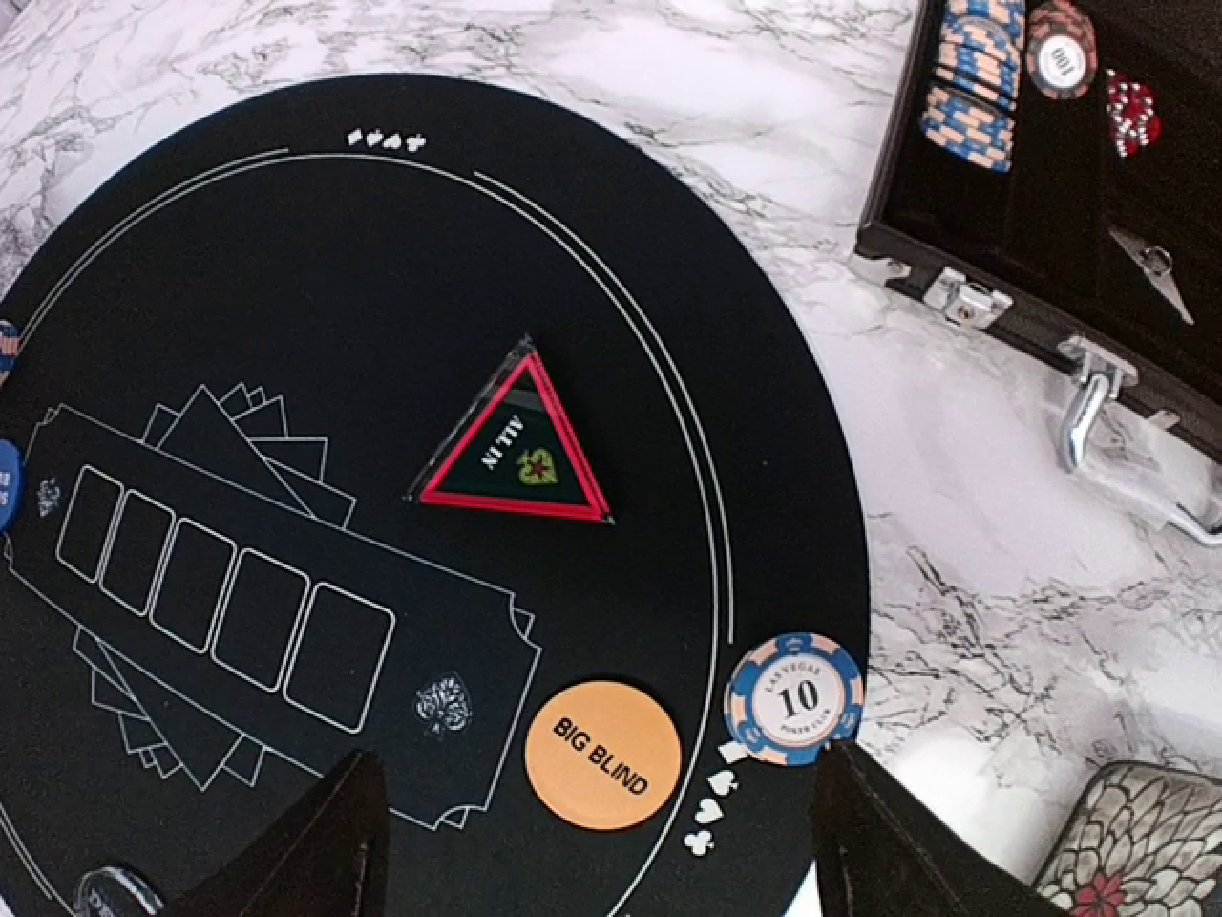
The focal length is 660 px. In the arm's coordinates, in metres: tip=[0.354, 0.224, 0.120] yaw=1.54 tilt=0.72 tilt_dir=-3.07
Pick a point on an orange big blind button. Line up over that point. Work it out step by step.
Orange big blind button: at (604, 755)
Going straight down, the gripper lands at: (629, 706)
Gap right in the picture ≈ -0.008 m
Gap up in the picture ≈ -0.015 m
Picture right, in the arm's axes = (cos(yaw), sin(yaw)) = (cos(1.54), sin(1.54)) = (0.031, 1.000)
Picture up, in the arm's axes = (-sin(yaw), cos(yaw)) = (-1.000, 0.031)
Move = gap right * picture right + gap up * picture up = -0.008 * (0.031, 1.000) + (-0.015) * (-1.000, 0.031) = (0.015, -0.008) m
Goal = tip + move = (0.354, 0.224) + (0.015, -0.008) = (0.369, 0.216) m
Length of the move = sqrt(0.015^2 + (-0.008)^2) = 0.017 m
Lined up before moving (within 0.02 m)? 0.017 < 0.02, so yes
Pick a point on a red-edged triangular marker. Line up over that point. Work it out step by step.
Red-edged triangular marker: at (510, 457)
Going straight down, the gripper lands at: (629, 706)
Gap right in the picture ≈ -0.037 m
Gap up in the picture ≈ 0.080 m
Picture right, in the arm's axes = (cos(yaw), sin(yaw)) = (cos(1.54), sin(1.54)) = (0.031, 1.000)
Picture up, in the arm's axes = (-sin(yaw), cos(yaw)) = (-1.000, 0.031)
Move = gap right * picture right + gap up * picture up = -0.037 * (0.031, 1.000) + 0.080 * (-1.000, 0.031) = (-0.081, -0.035) m
Goal = tip + move = (0.354, 0.224) + (-0.081, -0.035) = (0.273, 0.189) m
Length of the move = sqrt((-0.081)^2 + (-0.035)^2) = 0.088 m
Lined up before moving (within 0.02 m)? 0.088 >= 0.02, so no
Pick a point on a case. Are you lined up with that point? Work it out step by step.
Case: at (1012, 253)
Going straight down, the gripper lands at: (629, 706)
Gap right in the picture ≈ 0.134 m
Gap up in the picture ≈ 0.136 m
Picture right, in the arm's axes = (cos(yaw), sin(yaw)) = (cos(1.54), sin(1.54)) = (0.031, 1.000)
Picture up, in the arm's axes = (-sin(yaw), cos(yaw)) = (-1.000, 0.031)
Move = gap right * picture right + gap up * picture up = 0.134 * (0.031, 1.000) + 0.136 * (-1.000, 0.031) = (-0.132, 0.138) m
Goal = tip + move = (0.354, 0.224) + (-0.132, 0.138) = (0.222, 0.362) m
Length of the move = sqrt((-0.132)^2 + 0.138^2) = 0.191 m
Lined up (within 0.02 m)? 0.191 >= 0.02, so no
